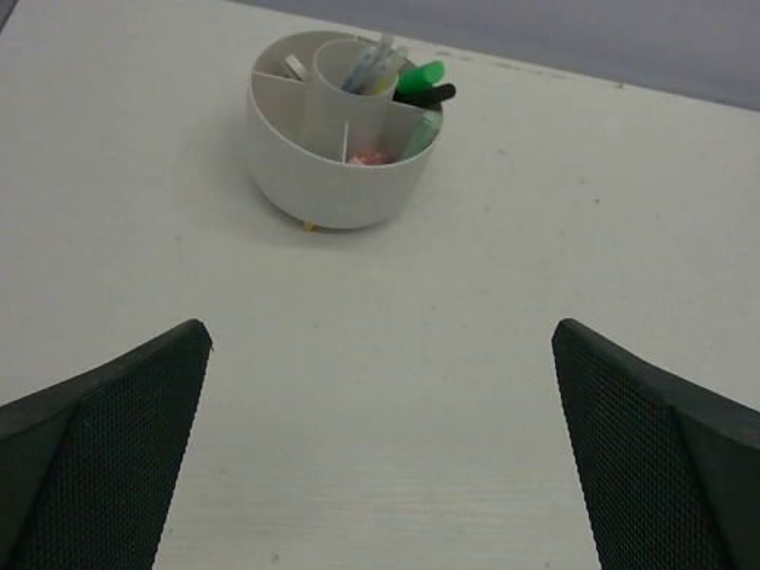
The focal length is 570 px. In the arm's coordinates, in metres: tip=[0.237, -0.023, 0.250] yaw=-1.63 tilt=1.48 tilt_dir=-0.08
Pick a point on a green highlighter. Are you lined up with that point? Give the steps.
Green highlighter: pixel (421, 78)
Spot straight below the gripper: (284, 539)
Offset right in the image ≈ 0.055 m
Offset up in the image ≈ 0.305 m
Image right, in the arm's axes = (cos(yaw), sin(yaw)) = (cos(-1.63), sin(-1.63)) = (-0.059, -0.998)
Image up, in the arm's axes = (-sin(yaw), cos(yaw)) = (0.998, -0.059)
Move = offset right × image right + offset up × image up = 0.055 × (-0.059, -0.998) + 0.305 × (0.998, -0.059) = (0.301, -0.073) m
Goal = tip + move = (0.237, -0.023) + (0.301, -0.073) = (0.538, -0.096) m
Distance to move = √(0.301² + (-0.073)²) = 0.310 m
Lined up (within 0.02 m)? 0.310 ≥ 0.02, so no
